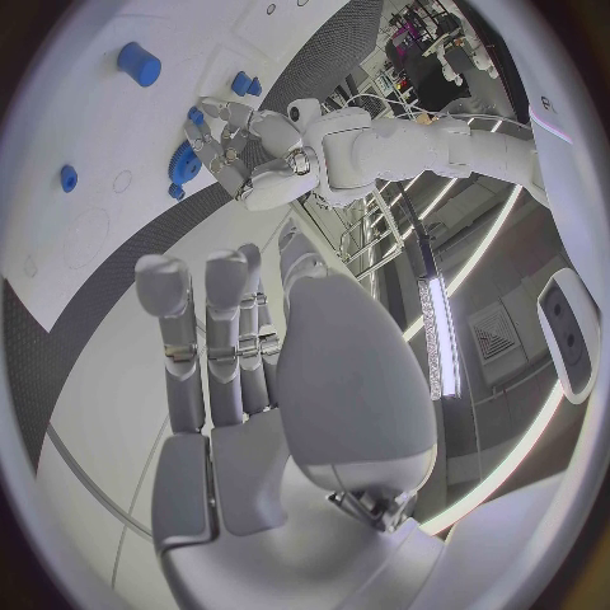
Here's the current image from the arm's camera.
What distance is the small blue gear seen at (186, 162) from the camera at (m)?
0.174 m
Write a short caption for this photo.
Robot hands near blue parts on a white table
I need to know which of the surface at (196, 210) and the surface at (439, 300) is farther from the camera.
the surface at (439, 300)
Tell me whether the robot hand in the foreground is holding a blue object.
No, the hand in the foreground is empty.
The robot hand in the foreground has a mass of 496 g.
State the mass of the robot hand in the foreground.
496 g
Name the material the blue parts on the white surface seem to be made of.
Plastic
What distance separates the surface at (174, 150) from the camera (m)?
0.154 m
